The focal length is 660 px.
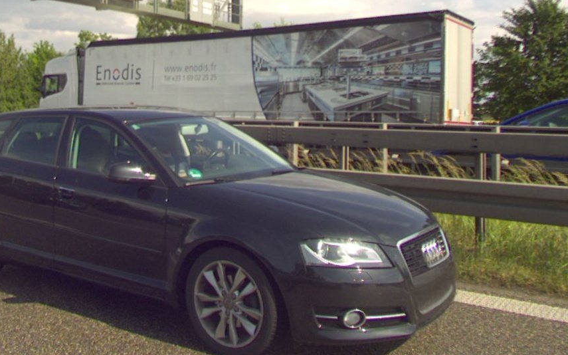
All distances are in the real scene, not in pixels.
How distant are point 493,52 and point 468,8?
1.24 meters

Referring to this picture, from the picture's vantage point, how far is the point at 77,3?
903 inches

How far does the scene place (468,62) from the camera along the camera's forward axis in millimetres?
17967

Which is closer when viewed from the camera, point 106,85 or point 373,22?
point 373,22

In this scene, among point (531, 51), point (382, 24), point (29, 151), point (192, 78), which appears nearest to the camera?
point (29, 151)

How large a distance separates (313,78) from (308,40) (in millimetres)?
1137

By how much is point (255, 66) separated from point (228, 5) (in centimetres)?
1258

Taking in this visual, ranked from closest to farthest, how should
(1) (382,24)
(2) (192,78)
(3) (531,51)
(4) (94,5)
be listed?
(3) (531,51)
(1) (382,24)
(2) (192,78)
(4) (94,5)

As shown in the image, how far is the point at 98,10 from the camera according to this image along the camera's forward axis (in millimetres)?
24788

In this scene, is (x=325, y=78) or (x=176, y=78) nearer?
(x=325, y=78)

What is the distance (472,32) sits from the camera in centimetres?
1790

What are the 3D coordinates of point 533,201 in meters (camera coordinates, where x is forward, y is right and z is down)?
(6.01, 1.95, 0.15)

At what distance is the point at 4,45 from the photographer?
50429 millimetres

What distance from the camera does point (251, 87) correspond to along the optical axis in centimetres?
2109

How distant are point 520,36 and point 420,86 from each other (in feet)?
8.56

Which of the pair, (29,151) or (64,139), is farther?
(29,151)

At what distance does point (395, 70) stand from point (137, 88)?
935 cm

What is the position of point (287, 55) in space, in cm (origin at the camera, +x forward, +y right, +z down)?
(2048, 10, -360)

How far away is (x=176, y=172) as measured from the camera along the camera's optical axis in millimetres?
5893

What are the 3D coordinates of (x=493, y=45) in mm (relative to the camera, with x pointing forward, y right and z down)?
(17752, 5099, -3251)

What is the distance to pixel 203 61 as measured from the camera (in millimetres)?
21997

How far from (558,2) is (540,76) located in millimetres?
21515

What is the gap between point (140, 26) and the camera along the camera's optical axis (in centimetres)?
4088
